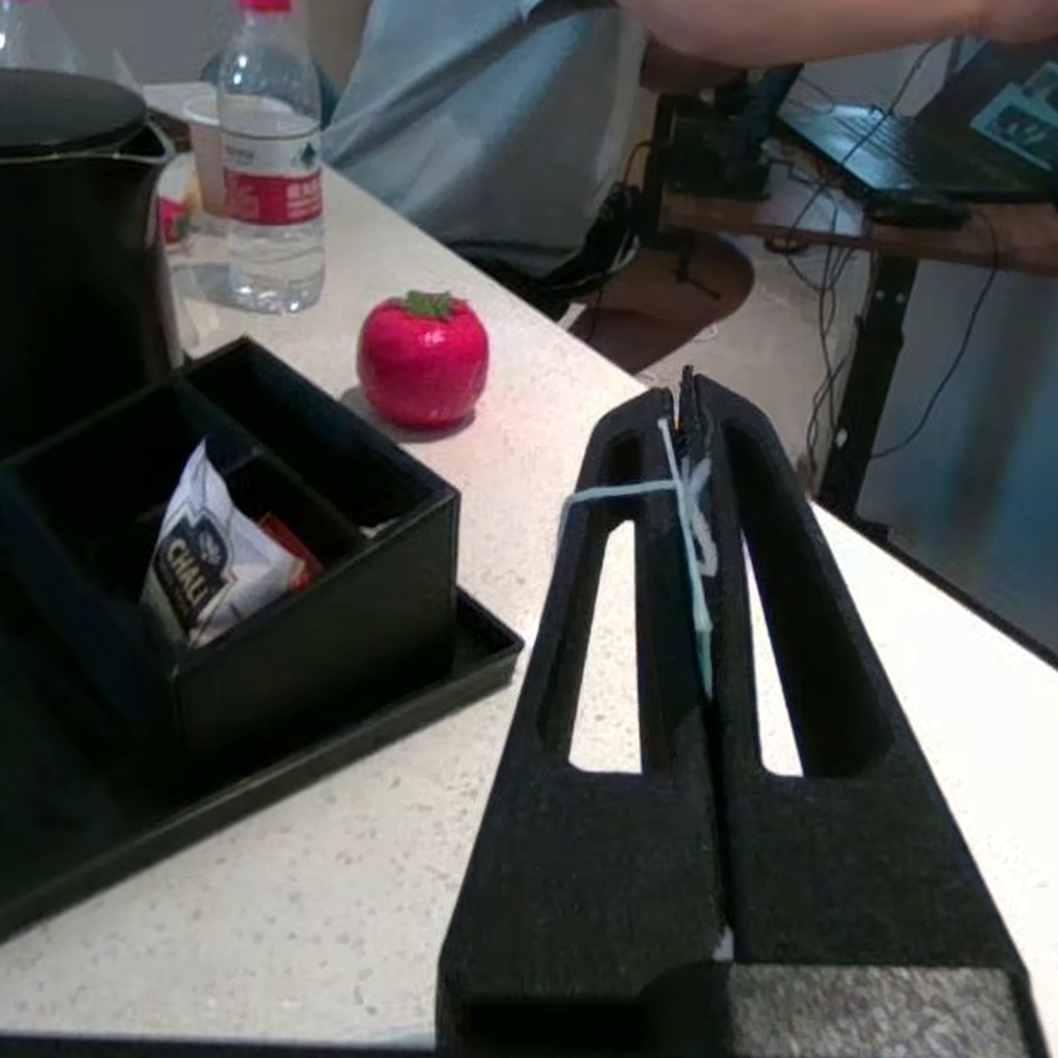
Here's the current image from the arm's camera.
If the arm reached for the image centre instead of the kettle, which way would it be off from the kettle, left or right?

right

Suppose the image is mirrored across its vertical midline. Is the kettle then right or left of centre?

right

